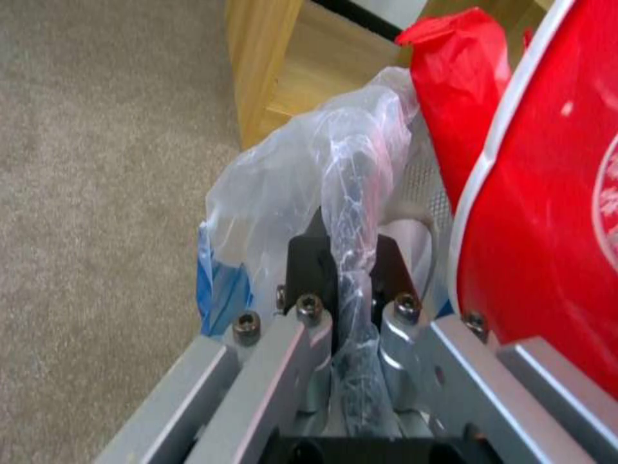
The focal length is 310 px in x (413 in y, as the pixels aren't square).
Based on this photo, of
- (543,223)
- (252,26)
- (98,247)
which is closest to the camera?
(543,223)

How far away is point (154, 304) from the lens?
1.428 feet

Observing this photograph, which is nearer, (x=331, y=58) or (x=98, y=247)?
(x=98, y=247)

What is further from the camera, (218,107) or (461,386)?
(218,107)

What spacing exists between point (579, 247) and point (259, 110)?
0.539 m

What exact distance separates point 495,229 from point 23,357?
0.464 meters

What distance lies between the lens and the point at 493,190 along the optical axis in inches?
5.75

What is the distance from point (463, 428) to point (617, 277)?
0.322 ft

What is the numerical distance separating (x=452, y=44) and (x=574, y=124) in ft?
0.173

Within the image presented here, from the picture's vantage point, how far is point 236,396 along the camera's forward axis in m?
0.068

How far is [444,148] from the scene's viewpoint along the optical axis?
15.0cm

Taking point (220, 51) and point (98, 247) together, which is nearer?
point (98, 247)

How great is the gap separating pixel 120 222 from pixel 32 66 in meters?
0.262

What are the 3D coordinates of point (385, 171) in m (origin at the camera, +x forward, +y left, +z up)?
(0.131, -0.032, 0.020)

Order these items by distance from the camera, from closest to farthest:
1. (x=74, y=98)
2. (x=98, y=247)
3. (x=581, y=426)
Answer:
(x=581, y=426), (x=98, y=247), (x=74, y=98)

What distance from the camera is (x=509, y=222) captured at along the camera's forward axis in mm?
145

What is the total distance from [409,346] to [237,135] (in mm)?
616

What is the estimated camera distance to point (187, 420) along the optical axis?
0.069 m

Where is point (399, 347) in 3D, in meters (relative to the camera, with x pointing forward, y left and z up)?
(0.093, -0.027, -0.025)

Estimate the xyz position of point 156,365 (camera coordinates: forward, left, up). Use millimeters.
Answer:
(403, 196, -127)

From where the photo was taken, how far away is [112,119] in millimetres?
532

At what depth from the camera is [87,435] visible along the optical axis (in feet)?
1.125

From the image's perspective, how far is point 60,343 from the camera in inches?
14.39
